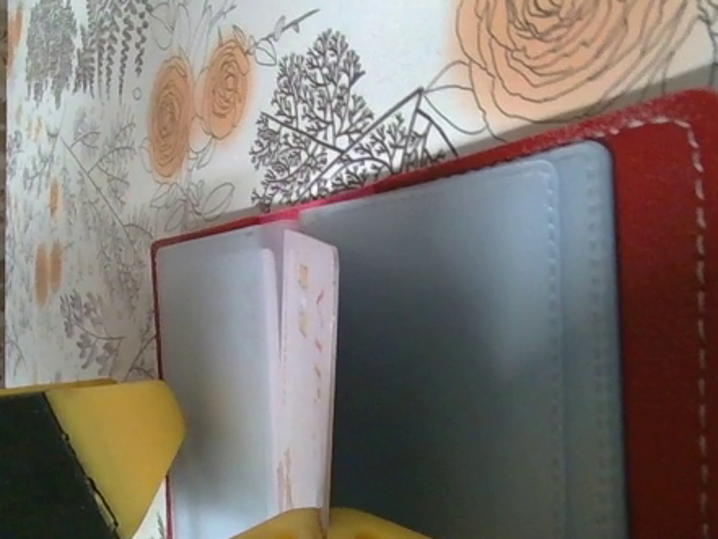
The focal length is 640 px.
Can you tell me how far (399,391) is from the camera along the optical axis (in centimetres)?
10.4

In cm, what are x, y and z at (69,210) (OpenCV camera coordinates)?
(-14.8, -3.0, 31.6)

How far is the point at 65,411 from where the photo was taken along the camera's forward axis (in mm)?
124

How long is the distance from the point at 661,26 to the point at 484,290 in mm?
38

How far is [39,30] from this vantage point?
383mm

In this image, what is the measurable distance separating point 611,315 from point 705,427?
0.015 metres

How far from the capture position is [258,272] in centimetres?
14.1

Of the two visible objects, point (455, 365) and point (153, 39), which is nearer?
point (455, 365)

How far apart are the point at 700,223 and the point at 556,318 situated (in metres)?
0.020

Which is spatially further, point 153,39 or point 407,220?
point 153,39

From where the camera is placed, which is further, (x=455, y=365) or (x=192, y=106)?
(x=192, y=106)

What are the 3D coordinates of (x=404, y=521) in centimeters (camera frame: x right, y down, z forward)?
(0.7, 4.1, 10.3)

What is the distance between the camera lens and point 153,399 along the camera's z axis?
14.9 centimetres

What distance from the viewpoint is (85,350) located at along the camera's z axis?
0.286 metres

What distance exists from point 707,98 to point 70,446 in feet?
0.397

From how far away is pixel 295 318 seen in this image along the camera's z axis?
4.63 inches

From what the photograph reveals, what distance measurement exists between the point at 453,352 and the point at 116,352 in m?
0.191

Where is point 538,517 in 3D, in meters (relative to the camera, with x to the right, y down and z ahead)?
(0.023, 0.032, 0.082)

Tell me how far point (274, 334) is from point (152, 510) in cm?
11.8

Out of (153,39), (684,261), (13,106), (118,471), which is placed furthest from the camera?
(13,106)

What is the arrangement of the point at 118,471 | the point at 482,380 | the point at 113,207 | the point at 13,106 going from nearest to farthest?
the point at 482,380, the point at 118,471, the point at 113,207, the point at 13,106

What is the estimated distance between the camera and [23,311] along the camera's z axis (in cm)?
41.8

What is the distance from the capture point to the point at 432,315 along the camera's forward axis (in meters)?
0.098
